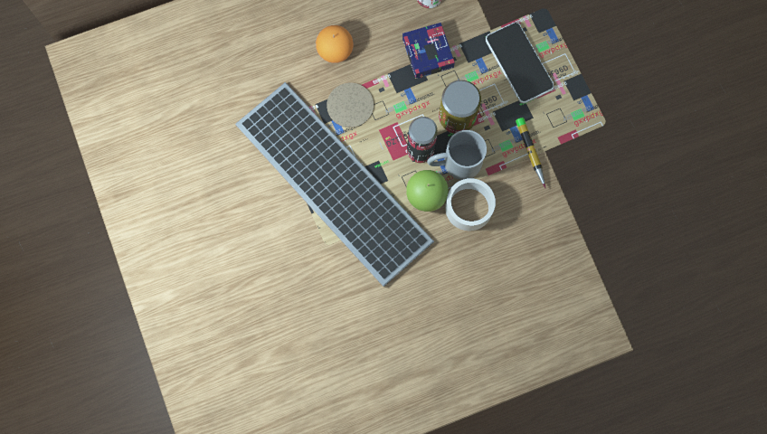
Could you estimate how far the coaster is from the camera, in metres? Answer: 2.00
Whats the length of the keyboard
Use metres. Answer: 0.43
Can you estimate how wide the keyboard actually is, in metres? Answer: 0.13
